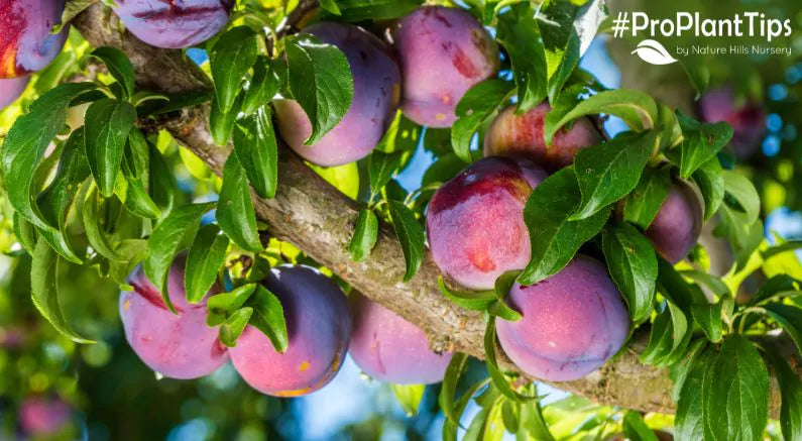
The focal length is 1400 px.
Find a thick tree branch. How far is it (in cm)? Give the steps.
Pixel: (336, 225)
Endpoints: (74, 23), (775, 407)
Apparent size = √((775 - 74)² + (407 - 23)²) = 799 px
Physical size ≈ 36.2 cm
Depth = focal length · physical size / apparent size = 1400 · 36.2 / 799 = 63.4 cm
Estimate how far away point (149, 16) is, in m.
0.580
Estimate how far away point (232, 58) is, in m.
0.589
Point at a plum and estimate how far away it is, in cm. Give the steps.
Pixel: (363, 103)
Endpoints: (318, 164), (376, 37)
Apparent size = √((376 - 318)² + (164 - 37)²) = 140 px
Physical size ≈ 6.4 cm
Depth = focal length · physical size / apparent size = 1400 · 6.4 / 140 = 64.0 cm
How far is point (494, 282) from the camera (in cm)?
60.8
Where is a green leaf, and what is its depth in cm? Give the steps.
Pixel: (556, 225)
Endpoints: (541, 280), (570, 167)
Apparent size = √((570 - 541)² + (280 - 167)²) = 117 px
Physical size ≈ 4.7 cm
Depth = focal length · physical size / apparent size = 1400 · 4.7 / 117 = 56.2 cm
